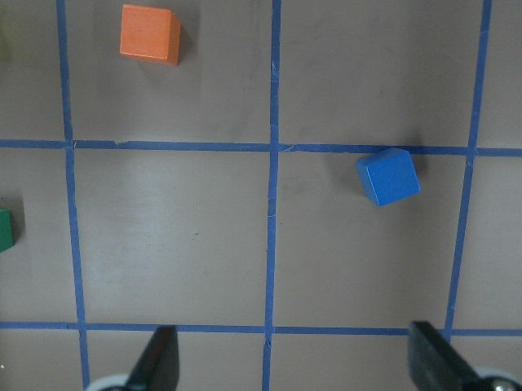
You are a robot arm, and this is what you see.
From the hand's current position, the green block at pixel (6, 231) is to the left.
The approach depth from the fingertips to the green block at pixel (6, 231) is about 0.301 meters.
